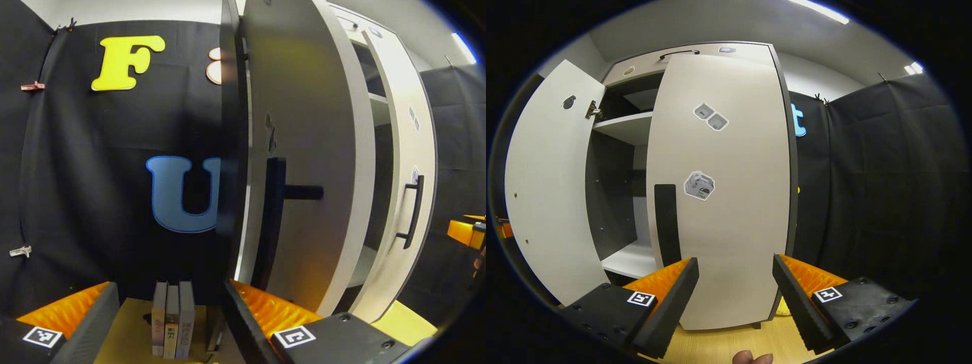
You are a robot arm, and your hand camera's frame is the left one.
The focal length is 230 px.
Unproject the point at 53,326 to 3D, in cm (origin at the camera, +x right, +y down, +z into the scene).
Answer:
(-8.0, 8.3, 5.6)

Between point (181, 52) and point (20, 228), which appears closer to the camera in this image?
point (20, 228)

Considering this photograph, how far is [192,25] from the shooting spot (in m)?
0.835

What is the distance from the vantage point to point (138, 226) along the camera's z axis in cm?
76.8

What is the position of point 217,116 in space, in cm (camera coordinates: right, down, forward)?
(-8.8, -29.3, 85.5)

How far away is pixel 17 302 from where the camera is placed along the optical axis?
0.374 meters

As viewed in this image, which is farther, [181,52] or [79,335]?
[181,52]

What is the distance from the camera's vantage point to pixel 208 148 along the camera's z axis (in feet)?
2.768

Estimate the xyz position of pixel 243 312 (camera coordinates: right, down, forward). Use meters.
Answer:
(0.006, 0.080, 0.105)

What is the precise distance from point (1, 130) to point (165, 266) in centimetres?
87.0

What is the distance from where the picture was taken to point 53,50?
578mm

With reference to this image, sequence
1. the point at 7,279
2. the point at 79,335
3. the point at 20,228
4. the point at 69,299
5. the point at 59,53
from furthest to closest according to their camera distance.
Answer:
the point at 59,53 → the point at 20,228 → the point at 7,279 → the point at 69,299 → the point at 79,335

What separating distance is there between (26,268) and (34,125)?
0.656 meters

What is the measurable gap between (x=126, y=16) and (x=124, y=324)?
5.140 feet

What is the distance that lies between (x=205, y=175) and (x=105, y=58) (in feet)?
2.395

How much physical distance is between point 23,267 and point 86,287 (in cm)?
29.4

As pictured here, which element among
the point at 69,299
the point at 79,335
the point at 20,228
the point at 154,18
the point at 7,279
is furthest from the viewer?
the point at 154,18

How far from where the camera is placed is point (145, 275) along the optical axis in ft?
2.570

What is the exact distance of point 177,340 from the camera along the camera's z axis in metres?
0.426

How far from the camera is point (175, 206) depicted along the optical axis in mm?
816

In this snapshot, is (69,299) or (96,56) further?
(96,56)

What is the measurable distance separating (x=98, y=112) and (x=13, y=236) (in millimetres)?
648

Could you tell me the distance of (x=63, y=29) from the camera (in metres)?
0.600
